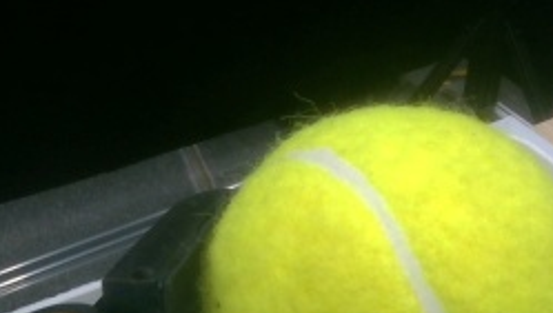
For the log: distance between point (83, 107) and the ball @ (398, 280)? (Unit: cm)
112.2

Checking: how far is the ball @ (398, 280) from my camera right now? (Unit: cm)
4.9

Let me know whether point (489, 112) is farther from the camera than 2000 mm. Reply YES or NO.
NO

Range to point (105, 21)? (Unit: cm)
99.6

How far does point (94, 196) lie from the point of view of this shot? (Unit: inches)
53.2

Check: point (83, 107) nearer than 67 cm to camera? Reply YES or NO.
NO

